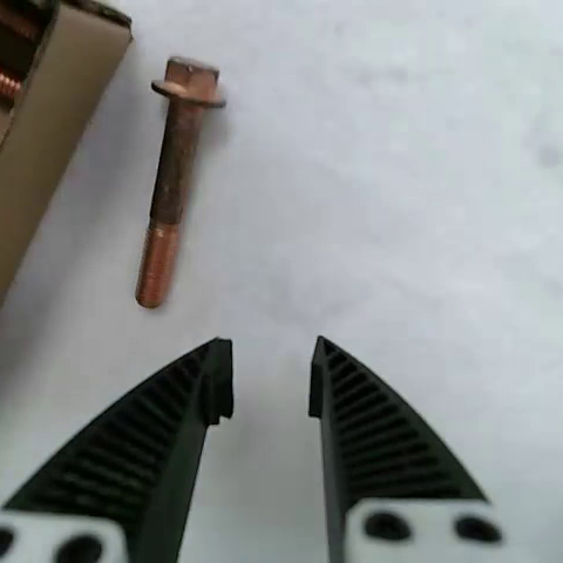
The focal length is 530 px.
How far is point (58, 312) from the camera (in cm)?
19.5
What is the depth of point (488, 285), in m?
0.180
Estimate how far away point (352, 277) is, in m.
0.183
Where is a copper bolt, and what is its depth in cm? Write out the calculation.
Location: (174, 177)
Opposite edges: (174, 273), (190, 60)
Size in pixels = sqrt((190 - 174)**2 + (273 - 60)**2) = 214 px
True size ~ 7.0 cm
Distance = focal length * true size / size in pixels = 530 * 7.0 / 214 = 17.3 cm
